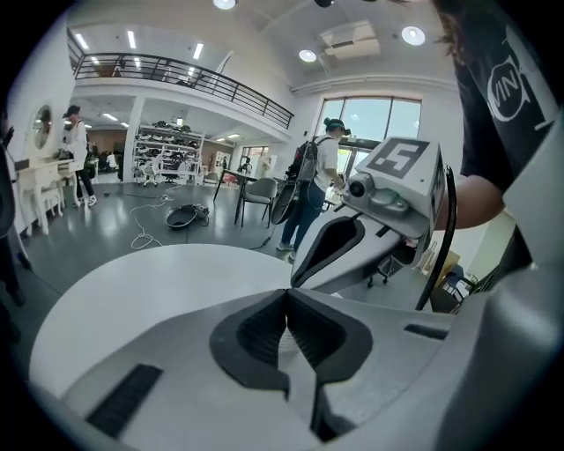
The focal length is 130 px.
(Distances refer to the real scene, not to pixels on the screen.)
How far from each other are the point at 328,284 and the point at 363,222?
0.071 metres

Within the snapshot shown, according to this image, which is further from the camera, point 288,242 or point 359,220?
point 288,242

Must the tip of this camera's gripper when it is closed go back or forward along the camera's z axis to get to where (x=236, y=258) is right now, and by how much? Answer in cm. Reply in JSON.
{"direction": "forward", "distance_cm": 16.8}

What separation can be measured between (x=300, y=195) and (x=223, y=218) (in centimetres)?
136.6

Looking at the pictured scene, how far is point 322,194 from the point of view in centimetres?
132.4

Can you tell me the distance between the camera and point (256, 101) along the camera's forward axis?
3.678 metres

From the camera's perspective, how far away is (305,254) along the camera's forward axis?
13.3cm

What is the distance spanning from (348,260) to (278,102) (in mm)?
6279

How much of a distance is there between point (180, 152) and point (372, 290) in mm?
5345

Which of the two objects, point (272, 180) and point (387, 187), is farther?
point (272, 180)

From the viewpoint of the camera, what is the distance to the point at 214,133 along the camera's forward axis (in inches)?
176.89

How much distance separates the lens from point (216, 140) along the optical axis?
183.78 inches

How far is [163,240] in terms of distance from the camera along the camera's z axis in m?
1.119

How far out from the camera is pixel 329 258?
0.115 m

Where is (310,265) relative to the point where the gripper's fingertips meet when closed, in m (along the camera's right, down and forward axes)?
(0.018, -0.013, 0.014)

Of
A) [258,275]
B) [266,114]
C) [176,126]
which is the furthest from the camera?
[266,114]

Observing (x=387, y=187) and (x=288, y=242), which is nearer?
(x=387, y=187)

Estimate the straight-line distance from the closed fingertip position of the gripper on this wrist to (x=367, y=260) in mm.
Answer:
66

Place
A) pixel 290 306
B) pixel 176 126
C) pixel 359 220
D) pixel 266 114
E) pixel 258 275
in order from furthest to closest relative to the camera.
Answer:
pixel 266 114, pixel 176 126, pixel 258 275, pixel 359 220, pixel 290 306

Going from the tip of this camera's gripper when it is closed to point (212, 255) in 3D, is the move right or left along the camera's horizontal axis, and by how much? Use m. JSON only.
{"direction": "left", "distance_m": 0.159}

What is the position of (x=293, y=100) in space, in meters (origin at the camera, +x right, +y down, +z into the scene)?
(0.444, -5.295, 4.528)

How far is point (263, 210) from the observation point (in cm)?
294.7

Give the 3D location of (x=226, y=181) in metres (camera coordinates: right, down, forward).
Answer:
(-2.133, -1.551, 4.607)

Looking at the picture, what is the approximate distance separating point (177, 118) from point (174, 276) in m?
5.571

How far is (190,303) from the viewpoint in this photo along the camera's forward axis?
154 mm

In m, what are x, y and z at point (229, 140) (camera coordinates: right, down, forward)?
(-2.335, -3.605, 4.999)

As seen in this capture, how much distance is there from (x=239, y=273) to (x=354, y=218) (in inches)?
8.66
